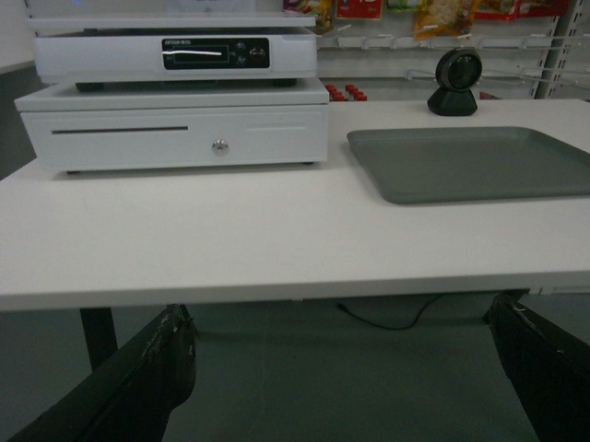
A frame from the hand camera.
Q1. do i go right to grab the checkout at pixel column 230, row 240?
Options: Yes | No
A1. No

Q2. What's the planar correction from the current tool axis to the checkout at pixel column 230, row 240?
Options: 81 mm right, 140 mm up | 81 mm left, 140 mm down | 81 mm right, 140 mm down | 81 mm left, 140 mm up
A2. 81 mm left, 140 mm down

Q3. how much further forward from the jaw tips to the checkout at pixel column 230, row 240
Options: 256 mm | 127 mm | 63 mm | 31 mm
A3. 256 mm

